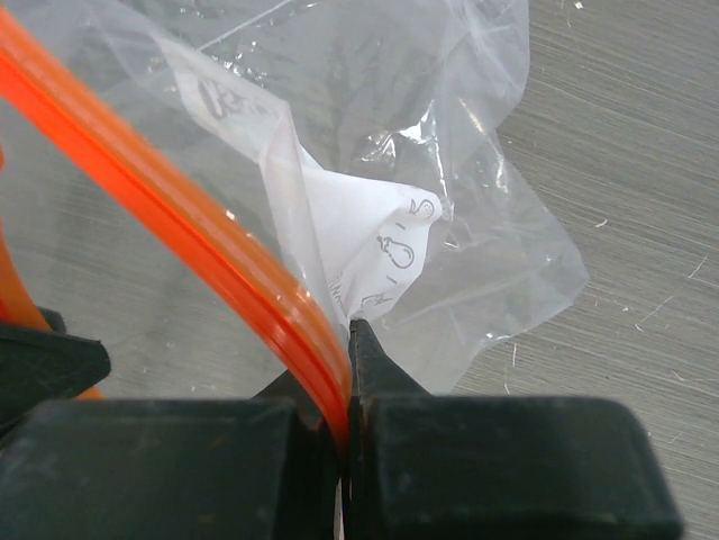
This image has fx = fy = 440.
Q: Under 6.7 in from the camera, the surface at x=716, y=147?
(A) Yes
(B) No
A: (B)
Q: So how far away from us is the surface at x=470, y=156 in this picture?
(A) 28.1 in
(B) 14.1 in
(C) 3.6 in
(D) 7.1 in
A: (B)
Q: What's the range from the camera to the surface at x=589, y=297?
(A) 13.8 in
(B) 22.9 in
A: (A)
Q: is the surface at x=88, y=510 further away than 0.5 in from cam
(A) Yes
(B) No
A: (A)
